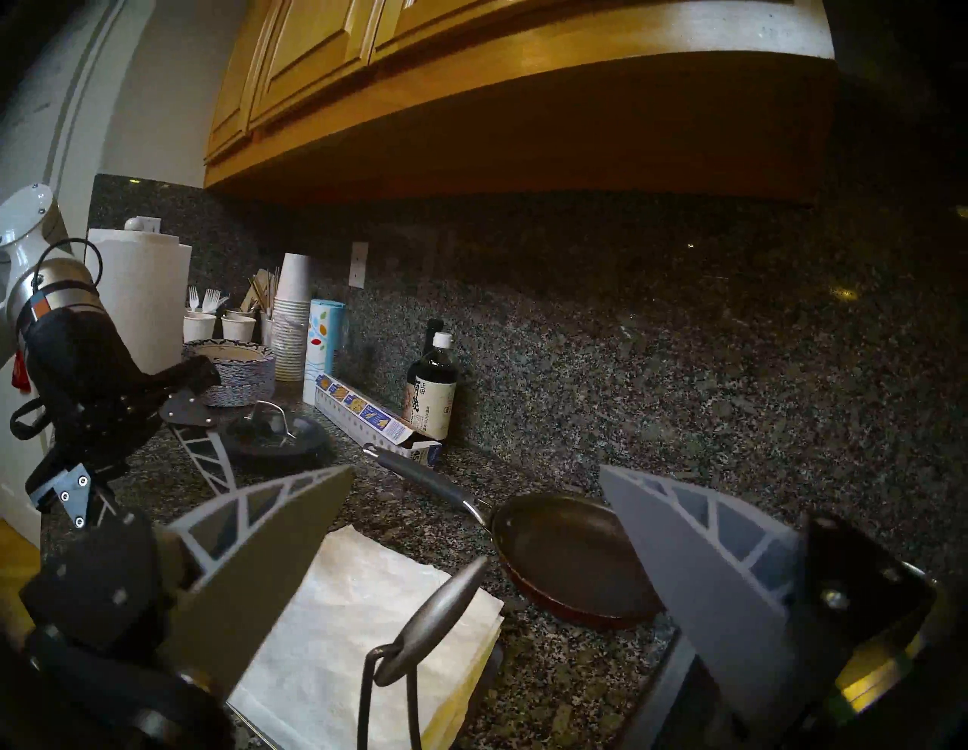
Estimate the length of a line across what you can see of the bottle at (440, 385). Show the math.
True size ≈ 6.7 cm
Edge pixels: (415, 382), (455, 388)
Size in the image = √((455 − 415)² + (388 − 382)²) = 40 px
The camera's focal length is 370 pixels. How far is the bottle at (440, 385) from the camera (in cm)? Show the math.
Depth = focal length × true size / size in the image = 370 × 6.7 / 40 = 62.0 cm
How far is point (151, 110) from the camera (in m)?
0.747
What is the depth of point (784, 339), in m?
0.376
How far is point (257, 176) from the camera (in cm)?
73.5
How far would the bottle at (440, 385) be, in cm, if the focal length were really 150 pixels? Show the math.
Depth = focal length × true size / size in the image = 150 × 6.7 / 40 = 25.1 cm
